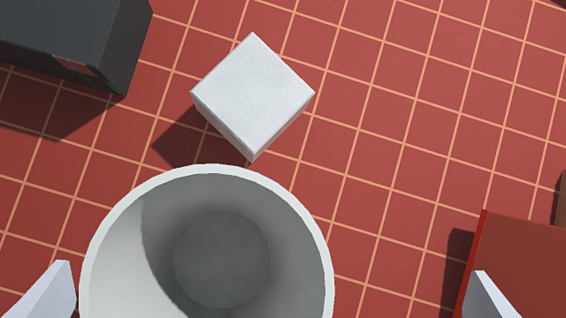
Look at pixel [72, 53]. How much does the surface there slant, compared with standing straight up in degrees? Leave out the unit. 90
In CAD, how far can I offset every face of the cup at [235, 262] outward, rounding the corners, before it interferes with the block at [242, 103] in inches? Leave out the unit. 0.8
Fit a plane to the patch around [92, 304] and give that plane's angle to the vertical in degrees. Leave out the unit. 9
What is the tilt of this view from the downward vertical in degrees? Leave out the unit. 8
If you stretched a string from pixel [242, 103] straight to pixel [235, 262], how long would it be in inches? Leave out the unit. 3.3
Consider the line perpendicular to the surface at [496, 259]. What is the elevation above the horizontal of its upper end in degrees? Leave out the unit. 79
